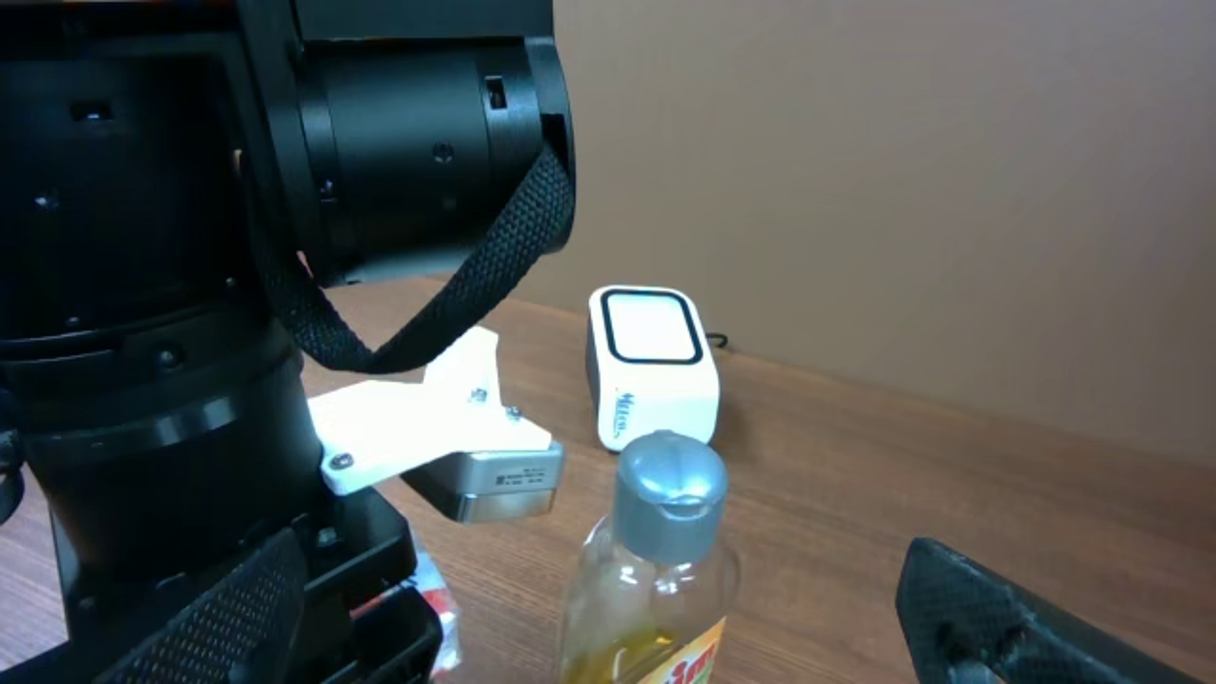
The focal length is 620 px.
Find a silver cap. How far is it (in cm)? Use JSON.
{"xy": [673, 481], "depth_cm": 16.7}
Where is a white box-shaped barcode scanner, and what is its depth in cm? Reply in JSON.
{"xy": [652, 373], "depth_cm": 44.5}
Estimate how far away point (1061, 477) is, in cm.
48.4
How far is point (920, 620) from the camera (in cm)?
8.9
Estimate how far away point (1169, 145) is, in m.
0.455
